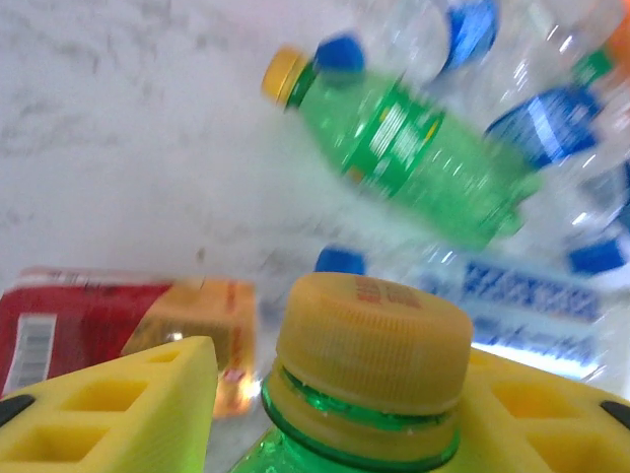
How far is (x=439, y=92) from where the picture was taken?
0.28 metres

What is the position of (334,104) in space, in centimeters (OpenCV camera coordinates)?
(1.0, -6.9, 20.8)

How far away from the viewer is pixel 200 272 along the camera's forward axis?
20.9 cm

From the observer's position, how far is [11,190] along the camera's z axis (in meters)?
0.20

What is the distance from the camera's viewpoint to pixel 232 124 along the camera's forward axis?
0.24 meters

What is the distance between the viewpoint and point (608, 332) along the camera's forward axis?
10.58 inches

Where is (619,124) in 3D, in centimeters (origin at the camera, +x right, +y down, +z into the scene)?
(20.1, -7.4, 26.1)

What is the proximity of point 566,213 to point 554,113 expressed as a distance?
0.198 ft

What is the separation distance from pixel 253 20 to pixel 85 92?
0.382ft

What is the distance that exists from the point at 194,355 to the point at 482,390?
2.15 inches

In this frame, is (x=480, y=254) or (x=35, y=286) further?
(x=480, y=254)

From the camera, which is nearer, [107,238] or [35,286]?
[35,286]

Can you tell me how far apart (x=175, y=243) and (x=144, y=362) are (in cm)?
14.1

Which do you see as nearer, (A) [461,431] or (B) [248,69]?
(A) [461,431]

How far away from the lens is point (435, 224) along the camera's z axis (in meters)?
0.23

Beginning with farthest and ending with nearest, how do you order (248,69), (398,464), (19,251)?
(248,69), (19,251), (398,464)

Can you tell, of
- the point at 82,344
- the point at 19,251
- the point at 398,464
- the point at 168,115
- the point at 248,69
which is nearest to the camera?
the point at 398,464

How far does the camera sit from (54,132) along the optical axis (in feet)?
0.69

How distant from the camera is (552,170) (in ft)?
0.77

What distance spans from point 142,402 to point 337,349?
0.109 feet

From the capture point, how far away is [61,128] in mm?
211

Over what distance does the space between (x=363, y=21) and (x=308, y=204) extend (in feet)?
0.50

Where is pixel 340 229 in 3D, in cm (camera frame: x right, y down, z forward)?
(1.5, -0.4, 23.8)
